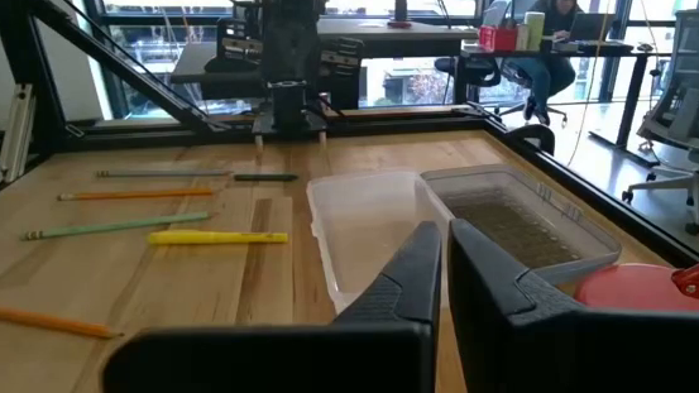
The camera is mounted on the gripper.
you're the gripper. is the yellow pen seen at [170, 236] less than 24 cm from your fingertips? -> No.
